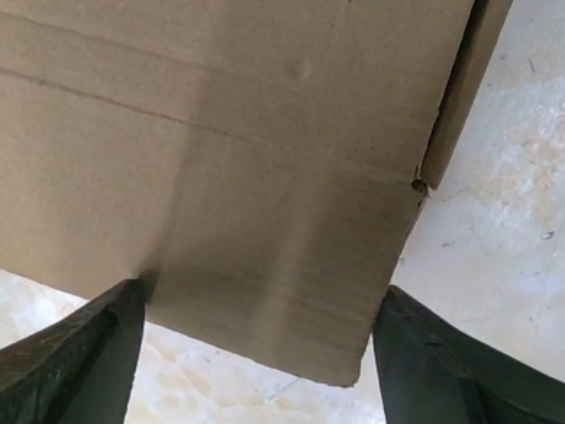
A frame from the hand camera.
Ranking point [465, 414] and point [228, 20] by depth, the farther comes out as point [228, 20].
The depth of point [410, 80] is 113 mm.
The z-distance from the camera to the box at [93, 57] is 126 mm.
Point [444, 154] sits 119 mm from the camera.
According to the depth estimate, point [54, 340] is 97 mm from the camera.
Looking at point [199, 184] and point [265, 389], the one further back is point [265, 389].
